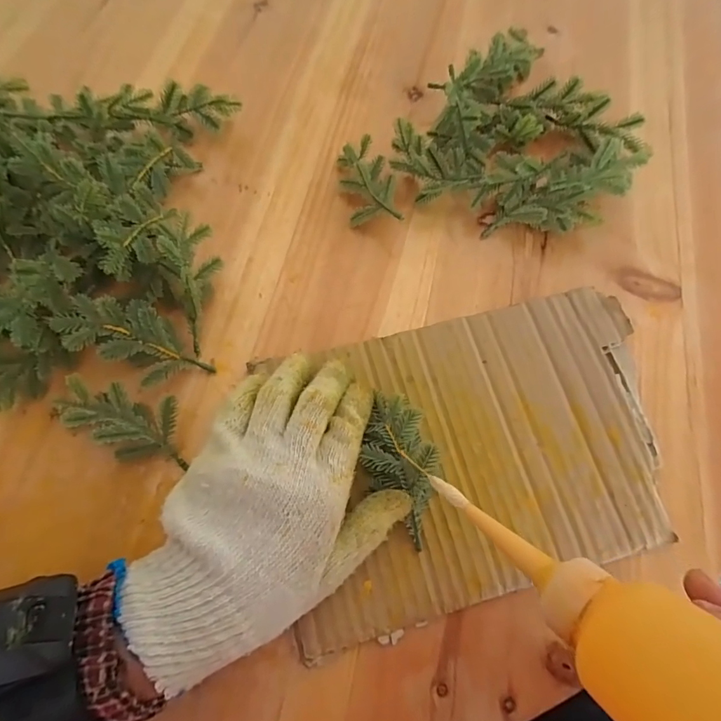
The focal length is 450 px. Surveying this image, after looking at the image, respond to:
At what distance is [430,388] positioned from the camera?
292 millimetres

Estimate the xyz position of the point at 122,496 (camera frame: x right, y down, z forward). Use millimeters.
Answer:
(-141, 80, 261)

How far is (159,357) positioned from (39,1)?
428 millimetres

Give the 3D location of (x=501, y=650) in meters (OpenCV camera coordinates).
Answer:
(0.077, 0.158, 0.242)

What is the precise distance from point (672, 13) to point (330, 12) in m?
0.364

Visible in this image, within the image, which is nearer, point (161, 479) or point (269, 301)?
point (161, 479)

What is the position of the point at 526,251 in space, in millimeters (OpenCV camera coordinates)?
(129, -85, 347)

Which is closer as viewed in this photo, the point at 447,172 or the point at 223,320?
the point at 223,320

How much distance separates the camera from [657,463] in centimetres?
28.2

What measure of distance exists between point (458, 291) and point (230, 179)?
20.2 cm

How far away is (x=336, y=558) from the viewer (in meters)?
0.224

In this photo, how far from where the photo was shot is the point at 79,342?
263 millimetres

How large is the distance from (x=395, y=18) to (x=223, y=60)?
0.178 metres

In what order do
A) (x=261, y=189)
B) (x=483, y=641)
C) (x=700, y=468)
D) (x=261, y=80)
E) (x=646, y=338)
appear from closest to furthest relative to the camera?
(x=483, y=641)
(x=700, y=468)
(x=646, y=338)
(x=261, y=189)
(x=261, y=80)

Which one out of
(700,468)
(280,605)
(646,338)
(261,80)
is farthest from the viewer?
(261,80)

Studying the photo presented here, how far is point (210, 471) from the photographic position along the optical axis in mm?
217

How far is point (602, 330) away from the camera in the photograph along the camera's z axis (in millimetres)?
307

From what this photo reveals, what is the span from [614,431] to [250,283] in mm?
263

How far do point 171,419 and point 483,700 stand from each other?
9.11 inches

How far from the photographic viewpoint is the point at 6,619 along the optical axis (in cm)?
15.2

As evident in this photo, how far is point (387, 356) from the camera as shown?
0.298 metres

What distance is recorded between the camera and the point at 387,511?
0.785 feet

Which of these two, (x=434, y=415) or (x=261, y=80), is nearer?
(x=434, y=415)
